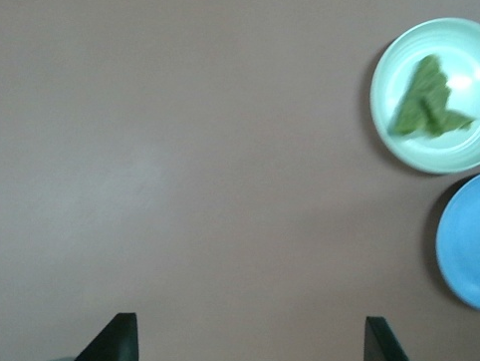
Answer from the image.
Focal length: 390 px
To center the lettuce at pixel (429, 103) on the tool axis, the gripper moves 208 millimetres right and 143 millimetres up.
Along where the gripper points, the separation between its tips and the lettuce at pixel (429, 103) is 347 millimetres.
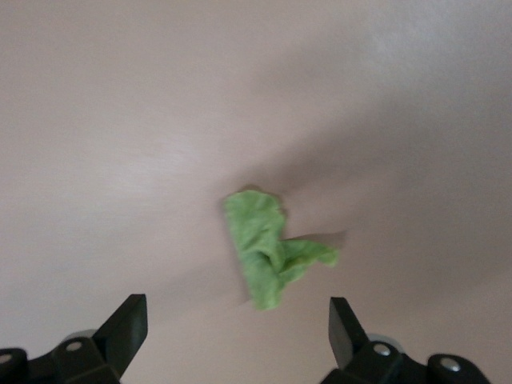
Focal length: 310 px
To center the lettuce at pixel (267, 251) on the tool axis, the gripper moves 18 millimetres right and 4 millimetres up.
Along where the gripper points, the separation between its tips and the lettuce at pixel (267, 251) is 107 millimetres.
